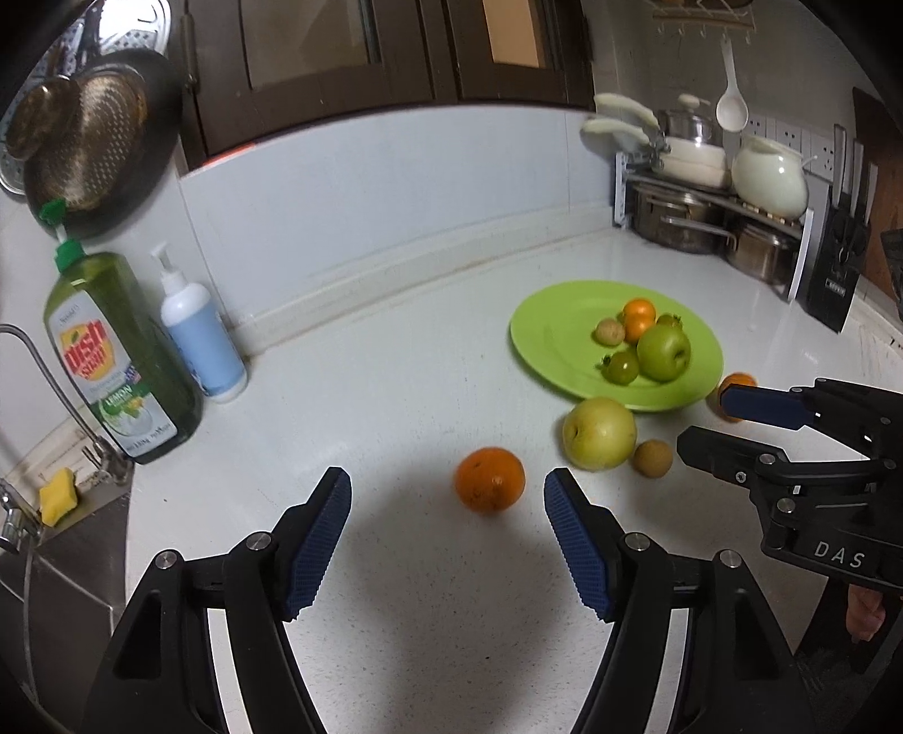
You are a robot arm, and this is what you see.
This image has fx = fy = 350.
> Smaller in real life: the yellowish fruit at pixel (653, 457) or the big green apple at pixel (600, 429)?
a) the big green apple
b) the yellowish fruit
b)
> For the yellowish fruit at pixel (653, 457) to end up at the small orange at pixel (490, 480), does it shift right or left?
a) right
b) left
b)
> Is the small orange at pixel (490, 480) too wide for a 2 cm grip?
a) Yes
b) No
a)
> camera-relative depth of the bright green plate at pixel (553, 324) versus the small orange at pixel (490, 480): closer or farther?
a) farther
b) closer
a)
> the move from the bright green plate at pixel (553, 324) to the yellowish fruit at pixel (653, 457) in camera left/right, up/down, forward/back?
a) 2.6 cm to the right / 10.9 cm up / 14.9 cm back
b) 2.6 cm to the right / 10.9 cm down / 14.9 cm back
c) 2.6 cm to the left / 10.9 cm down / 14.9 cm back
d) 2.6 cm to the left / 10.9 cm up / 14.9 cm back
b)
> Picture the camera frozen in place: which way must the big green apple move to reach the horizontal centre of the image?
a) right
b) left
b)
> With the bright green plate at pixel (553, 324) as the fixed target, is the small orange at pixel (490, 480) moved down or up in the image?
a) down
b) up
b)
